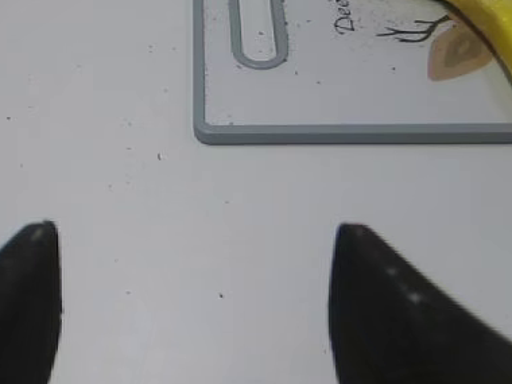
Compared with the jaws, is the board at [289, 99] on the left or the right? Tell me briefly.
My answer: right.

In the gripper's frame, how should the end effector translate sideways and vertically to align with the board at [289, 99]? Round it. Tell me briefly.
The gripper should go 7cm right and 8cm down.

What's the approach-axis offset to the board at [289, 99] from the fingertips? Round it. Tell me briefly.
The board at [289, 99] is 31cm ahead.

